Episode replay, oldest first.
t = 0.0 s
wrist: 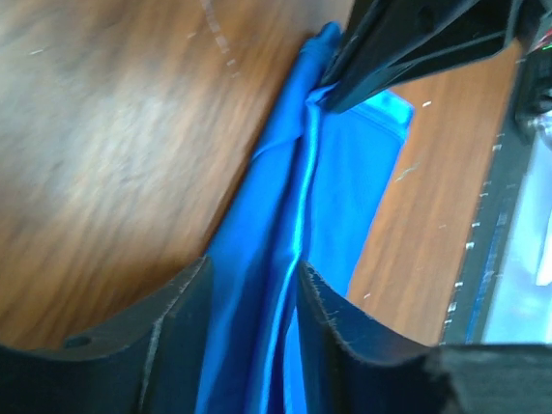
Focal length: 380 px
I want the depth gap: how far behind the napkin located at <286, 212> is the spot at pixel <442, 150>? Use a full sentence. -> Along the optical axis, the spot at pixel <442, 150> is offset behind the napkin located at <286, 212> by 5.6 inches.
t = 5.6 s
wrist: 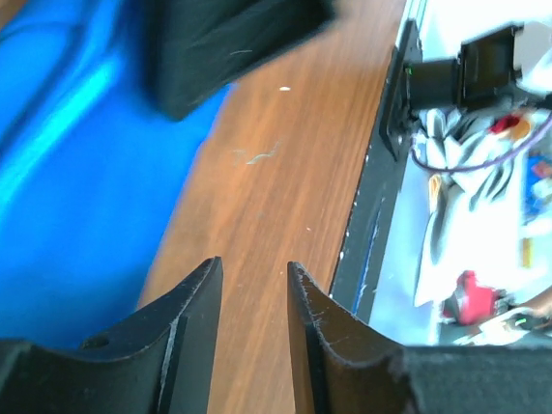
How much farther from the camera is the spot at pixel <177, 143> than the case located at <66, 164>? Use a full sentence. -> The spot at pixel <177, 143> is farther from the camera than the case located at <66, 164> by 1.6 inches.
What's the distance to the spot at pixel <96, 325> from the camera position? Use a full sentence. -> The camera sees the spot at pixel <96, 325> at a depth of 5.7 inches.
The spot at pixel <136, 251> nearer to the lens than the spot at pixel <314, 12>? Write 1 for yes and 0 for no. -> 0
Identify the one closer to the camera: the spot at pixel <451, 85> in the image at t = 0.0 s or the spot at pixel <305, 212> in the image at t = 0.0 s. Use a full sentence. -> Of the spot at pixel <305, 212> in the image at t = 0.0 s and the spot at pixel <451, 85> in the image at t = 0.0 s, the one nearer the lens is the spot at pixel <305, 212> in the image at t = 0.0 s.
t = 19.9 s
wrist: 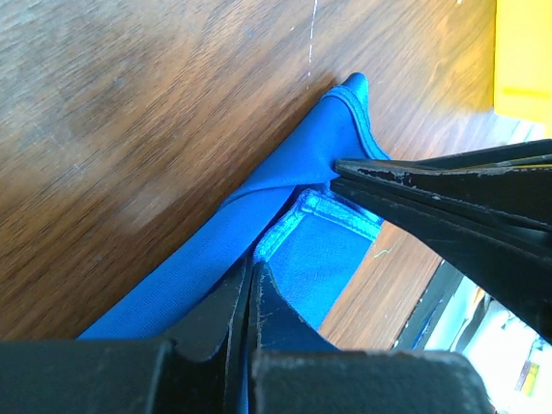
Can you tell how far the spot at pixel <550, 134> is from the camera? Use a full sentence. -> As far as I can tell, the spot at pixel <550, 134> is 14.6 inches from the camera.
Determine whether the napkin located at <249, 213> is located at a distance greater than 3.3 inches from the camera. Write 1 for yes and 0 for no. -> 1
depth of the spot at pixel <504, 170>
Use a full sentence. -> The spot at pixel <504, 170> appears at a camera distance of 3.7 inches.
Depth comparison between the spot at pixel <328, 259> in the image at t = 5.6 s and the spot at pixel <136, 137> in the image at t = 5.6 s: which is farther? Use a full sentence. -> Comparing the spot at pixel <328, 259> in the image at t = 5.6 s with the spot at pixel <136, 137> in the image at t = 5.6 s, the object at greater depth is the spot at pixel <328, 259> in the image at t = 5.6 s.
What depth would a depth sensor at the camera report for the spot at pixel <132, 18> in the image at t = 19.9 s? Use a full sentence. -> The range from the camera to the spot at pixel <132, 18> in the image at t = 19.9 s is 3.7 inches.
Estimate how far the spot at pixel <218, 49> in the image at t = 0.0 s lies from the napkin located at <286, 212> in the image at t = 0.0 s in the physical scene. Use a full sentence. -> As the crow flies, the napkin located at <286, 212> in the image at t = 0.0 s to the spot at pixel <218, 49> in the image at t = 0.0 s is 3.0 inches.
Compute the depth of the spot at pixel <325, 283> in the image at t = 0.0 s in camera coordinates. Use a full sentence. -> The depth of the spot at pixel <325, 283> in the image at t = 0.0 s is 4.5 inches.
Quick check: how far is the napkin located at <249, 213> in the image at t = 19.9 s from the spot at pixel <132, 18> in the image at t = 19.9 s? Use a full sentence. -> The napkin located at <249, 213> in the image at t = 19.9 s and the spot at pixel <132, 18> in the image at t = 19.9 s are 2.7 inches apart.
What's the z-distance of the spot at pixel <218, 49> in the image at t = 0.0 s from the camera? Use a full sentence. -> The spot at pixel <218, 49> in the image at t = 0.0 s sits 6.1 inches from the camera.
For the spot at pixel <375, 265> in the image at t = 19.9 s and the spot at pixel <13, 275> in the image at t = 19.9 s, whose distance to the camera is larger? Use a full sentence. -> Of the spot at pixel <375, 265> in the image at t = 19.9 s and the spot at pixel <13, 275> in the image at t = 19.9 s, the one sitting further away is the spot at pixel <375, 265> in the image at t = 19.9 s.
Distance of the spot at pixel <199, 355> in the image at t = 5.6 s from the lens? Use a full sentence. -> The depth of the spot at pixel <199, 355> in the image at t = 5.6 s is 3.9 inches.
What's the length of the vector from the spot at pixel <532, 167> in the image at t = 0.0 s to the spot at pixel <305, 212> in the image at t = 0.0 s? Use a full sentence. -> Going straight from the spot at pixel <532, 167> in the image at t = 0.0 s to the spot at pixel <305, 212> in the image at t = 0.0 s covers 18.7 inches.
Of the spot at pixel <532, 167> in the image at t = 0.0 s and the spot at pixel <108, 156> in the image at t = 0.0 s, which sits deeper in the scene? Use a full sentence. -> Measured from the camera, the farther of the spot at pixel <532, 167> in the image at t = 0.0 s and the spot at pixel <108, 156> in the image at t = 0.0 s is the spot at pixel <532, 167> in the image at t = 0.0 s.
